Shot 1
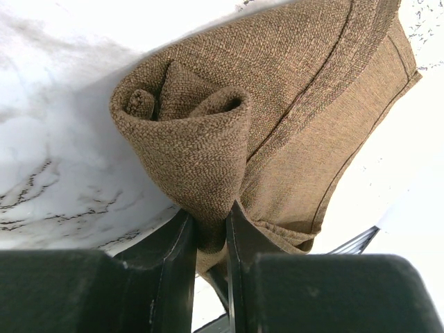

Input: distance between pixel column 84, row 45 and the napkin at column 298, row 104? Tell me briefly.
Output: Close to 103 millimeters.
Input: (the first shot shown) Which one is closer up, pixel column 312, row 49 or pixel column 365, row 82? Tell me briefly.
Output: Going with pixel column 312, row 49.
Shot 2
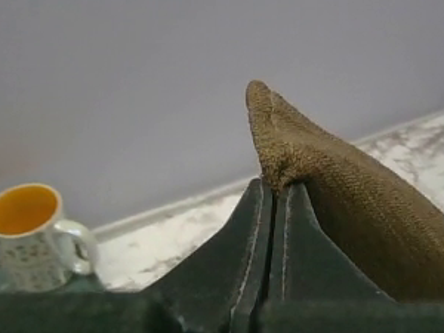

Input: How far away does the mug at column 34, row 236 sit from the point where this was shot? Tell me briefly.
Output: Depth: 718 millimeters.
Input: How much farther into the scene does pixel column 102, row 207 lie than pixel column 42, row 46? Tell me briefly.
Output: Looks like 188 millimeters.
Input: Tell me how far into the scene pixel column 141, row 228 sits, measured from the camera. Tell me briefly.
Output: 873 millimeters or so.
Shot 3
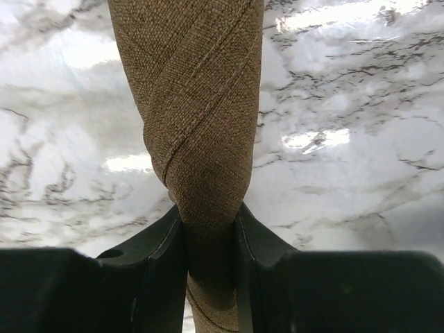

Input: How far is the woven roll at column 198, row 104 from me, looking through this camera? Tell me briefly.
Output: Maybe 92 millimeters.
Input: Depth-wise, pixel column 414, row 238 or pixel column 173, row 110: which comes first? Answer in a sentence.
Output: Pixel column 173, row 110 is nearer.
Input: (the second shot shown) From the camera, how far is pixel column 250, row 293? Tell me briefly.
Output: 81 millimeters, roughly.
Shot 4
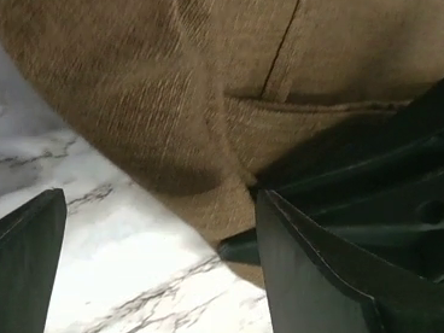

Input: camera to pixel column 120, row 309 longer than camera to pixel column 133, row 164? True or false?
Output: true
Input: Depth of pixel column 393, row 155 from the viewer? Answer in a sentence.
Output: Pixel column 393, row 155 sits about 181 millimeters away.
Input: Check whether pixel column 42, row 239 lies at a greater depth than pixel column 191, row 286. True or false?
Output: false
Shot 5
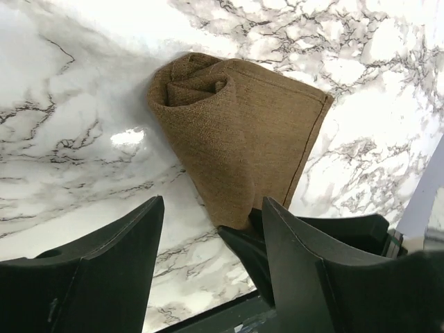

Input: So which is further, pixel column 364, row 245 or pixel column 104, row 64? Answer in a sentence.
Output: Pixel column 364, row 245 is further away.
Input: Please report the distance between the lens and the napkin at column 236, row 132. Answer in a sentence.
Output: The napkin at column 236, row 132 sits about 173 millimeters away.
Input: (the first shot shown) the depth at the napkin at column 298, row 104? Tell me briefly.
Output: 142 millimeters.
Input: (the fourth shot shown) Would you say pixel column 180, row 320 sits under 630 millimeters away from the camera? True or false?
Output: true
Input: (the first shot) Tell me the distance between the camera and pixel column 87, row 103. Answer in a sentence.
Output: It's roughly 87 millimeters from the lens.
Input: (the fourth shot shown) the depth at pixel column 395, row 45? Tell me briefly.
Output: About 231 millimeters.
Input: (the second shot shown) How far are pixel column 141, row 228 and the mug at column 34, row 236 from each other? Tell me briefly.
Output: Close to 185 millimeters.
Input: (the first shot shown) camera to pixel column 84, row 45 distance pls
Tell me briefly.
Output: About 77 millimeters from the camera.
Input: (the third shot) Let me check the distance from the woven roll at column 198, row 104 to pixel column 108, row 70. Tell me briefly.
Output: 86 millimeters
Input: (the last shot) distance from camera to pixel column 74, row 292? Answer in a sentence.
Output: Pixel column 74, row 292 sits about 62 millimeters away.
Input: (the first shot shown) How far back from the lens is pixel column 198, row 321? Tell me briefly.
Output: Roughly 270 millimeters.
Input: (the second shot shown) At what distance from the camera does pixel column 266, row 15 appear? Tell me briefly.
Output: Looks like 755 millimeters.
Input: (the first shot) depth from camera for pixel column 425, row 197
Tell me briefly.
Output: 594 millimeters or so.
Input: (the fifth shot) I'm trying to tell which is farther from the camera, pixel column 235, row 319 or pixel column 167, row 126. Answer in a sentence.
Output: That's pixel column 235, row 319.
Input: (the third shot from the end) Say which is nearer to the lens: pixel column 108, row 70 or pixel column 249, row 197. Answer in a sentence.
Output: Pretty sure it's pixel column 108, row 70.
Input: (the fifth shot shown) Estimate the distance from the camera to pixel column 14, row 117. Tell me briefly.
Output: About 138 millimeters from the camera.
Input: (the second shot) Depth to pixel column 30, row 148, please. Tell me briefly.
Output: Somewhere near 751 millimeters.
